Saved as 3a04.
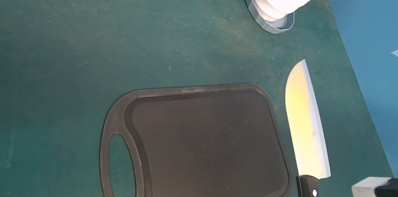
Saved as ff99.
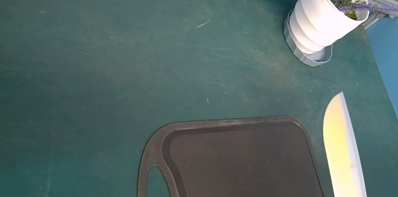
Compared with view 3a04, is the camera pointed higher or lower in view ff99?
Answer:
Higher
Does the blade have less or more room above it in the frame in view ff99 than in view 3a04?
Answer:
More
